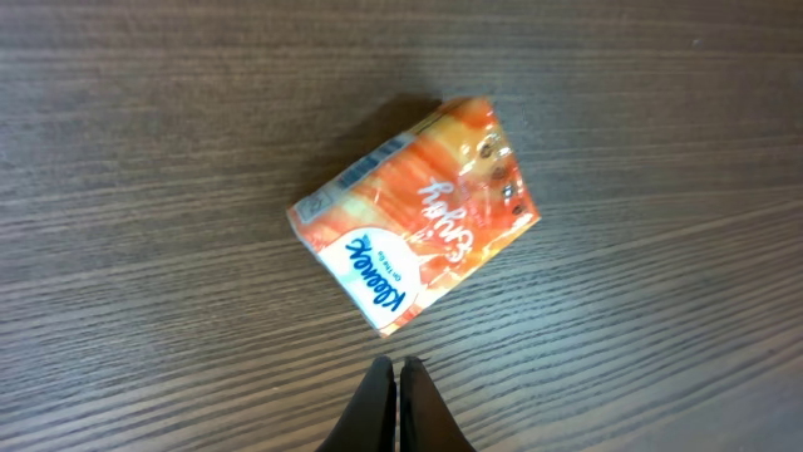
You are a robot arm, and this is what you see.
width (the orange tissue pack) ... 72 millimetres
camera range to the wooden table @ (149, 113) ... 123 millimetres
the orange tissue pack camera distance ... 131 millimetres
